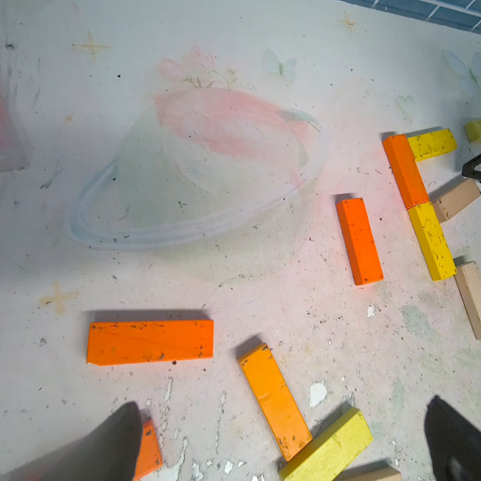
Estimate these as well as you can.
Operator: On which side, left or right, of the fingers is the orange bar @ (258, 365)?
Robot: Left.
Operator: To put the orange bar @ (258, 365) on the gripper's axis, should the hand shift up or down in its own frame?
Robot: Down.
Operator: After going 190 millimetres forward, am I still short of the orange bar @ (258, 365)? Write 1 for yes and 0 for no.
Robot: 0
